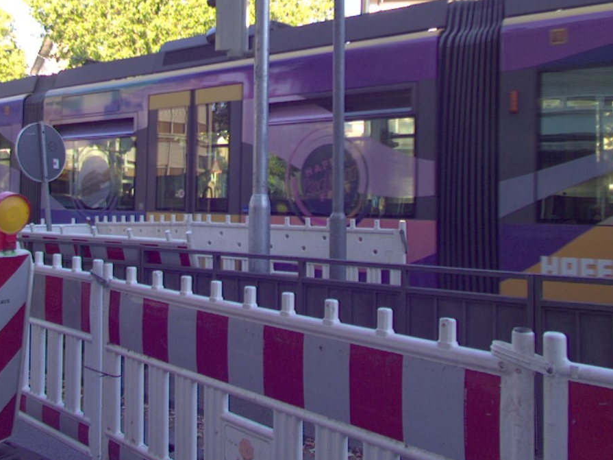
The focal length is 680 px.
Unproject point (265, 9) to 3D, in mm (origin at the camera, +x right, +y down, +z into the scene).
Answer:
(-286, -1493, 4664)

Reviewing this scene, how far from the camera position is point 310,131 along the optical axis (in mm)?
7031

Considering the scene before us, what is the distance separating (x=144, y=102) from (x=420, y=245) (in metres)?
4.04

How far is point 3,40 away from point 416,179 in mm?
62525

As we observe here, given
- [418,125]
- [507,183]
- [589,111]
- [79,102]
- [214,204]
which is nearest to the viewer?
[589,111]

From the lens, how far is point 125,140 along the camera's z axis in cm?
862

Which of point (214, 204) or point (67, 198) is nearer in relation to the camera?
point (214, 204)

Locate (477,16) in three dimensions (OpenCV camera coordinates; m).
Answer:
(1.52, -1.88, 6.29)

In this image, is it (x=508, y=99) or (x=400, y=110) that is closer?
(x=400, y=110)

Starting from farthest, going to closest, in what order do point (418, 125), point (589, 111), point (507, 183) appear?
1. point (418, 125)
2. point (507, 183)
3. point (589, 111)

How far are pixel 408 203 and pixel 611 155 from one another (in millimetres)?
1703

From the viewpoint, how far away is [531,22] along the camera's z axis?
19.3ft

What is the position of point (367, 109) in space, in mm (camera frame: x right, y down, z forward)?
(655, -1298, 7593)

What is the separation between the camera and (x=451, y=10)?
6.50m

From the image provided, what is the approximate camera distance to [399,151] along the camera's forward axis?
6555mm

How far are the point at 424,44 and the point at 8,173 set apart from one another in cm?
696

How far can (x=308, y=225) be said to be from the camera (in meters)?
6.22

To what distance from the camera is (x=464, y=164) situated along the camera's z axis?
619 cm

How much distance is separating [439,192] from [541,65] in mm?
1364

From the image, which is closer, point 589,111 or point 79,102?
point 589,111

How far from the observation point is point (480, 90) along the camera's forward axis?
6154 millimetres

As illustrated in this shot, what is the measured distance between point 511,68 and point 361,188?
1711 mm

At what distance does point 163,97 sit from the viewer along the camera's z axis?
8.20 meters
